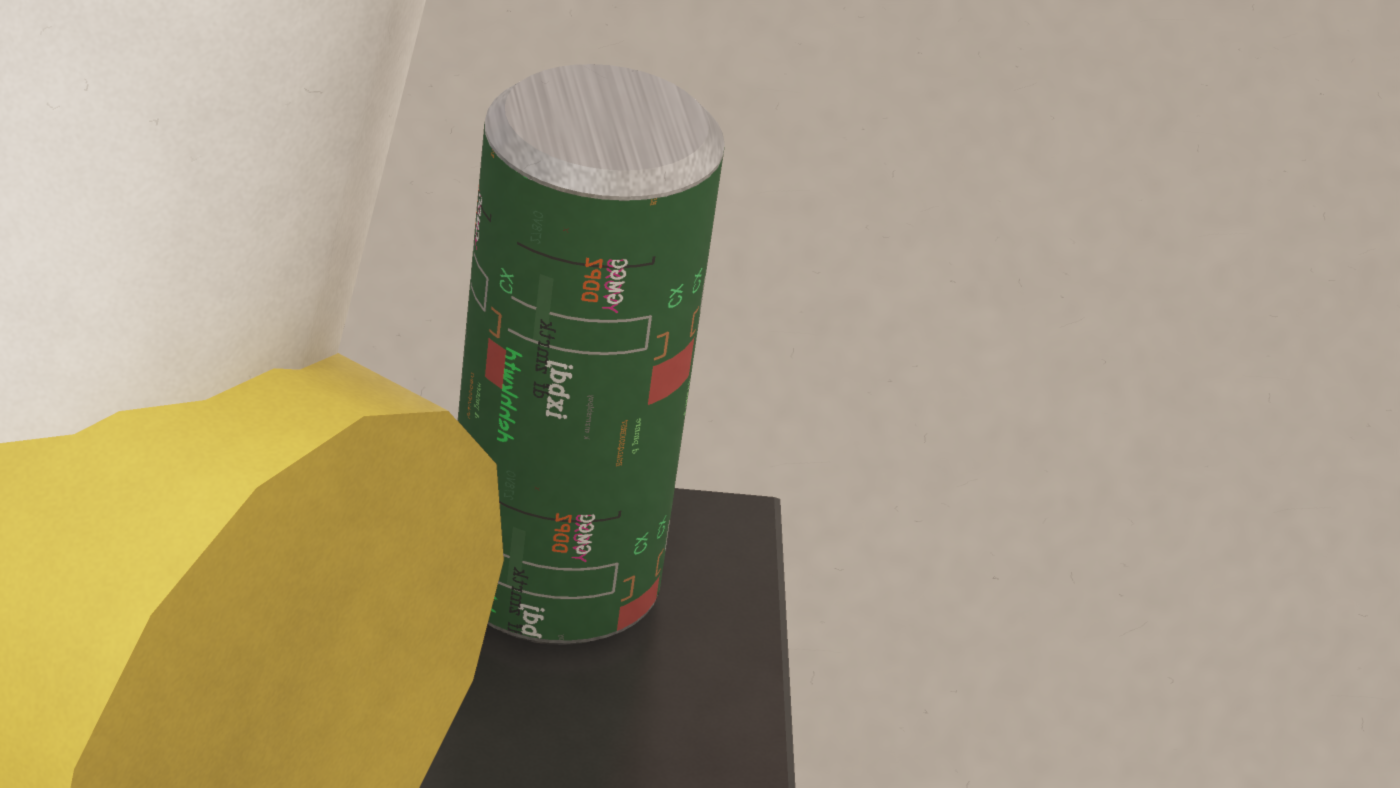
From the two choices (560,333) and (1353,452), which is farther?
(1353,452)

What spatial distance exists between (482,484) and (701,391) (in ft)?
5.543

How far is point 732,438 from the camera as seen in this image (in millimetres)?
2094

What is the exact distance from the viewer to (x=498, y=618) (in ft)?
2.278

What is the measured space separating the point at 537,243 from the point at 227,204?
240mm

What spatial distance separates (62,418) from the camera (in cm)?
40.0

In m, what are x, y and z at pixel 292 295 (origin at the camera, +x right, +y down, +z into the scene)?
(-0.057, -0.014, 0.411)

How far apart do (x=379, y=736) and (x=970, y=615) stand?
1.532 metres

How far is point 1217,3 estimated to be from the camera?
2741 millimetres

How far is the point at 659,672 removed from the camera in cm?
69.7

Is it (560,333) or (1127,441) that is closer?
(560,333)

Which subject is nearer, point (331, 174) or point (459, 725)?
point (331, 174)

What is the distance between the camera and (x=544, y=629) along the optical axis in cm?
69.3

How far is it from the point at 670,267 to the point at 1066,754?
127.3 cm

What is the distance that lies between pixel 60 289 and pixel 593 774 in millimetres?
298

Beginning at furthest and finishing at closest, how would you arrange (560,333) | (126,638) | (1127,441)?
(1127,441) > (560,333) > (126,638)

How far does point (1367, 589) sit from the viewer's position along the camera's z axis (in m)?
2.041

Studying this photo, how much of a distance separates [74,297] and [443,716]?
0.358 ft

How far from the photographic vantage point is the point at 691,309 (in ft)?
2.152

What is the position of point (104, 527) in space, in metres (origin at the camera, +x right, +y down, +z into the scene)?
(-0.080, 0.018, 0.392)

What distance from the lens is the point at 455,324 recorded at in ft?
7.111

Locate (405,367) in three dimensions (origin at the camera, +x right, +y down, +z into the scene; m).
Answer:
(-0.213, -0.019, 2.116)

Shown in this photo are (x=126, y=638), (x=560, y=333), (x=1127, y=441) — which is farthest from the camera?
(x=1127, y=441)
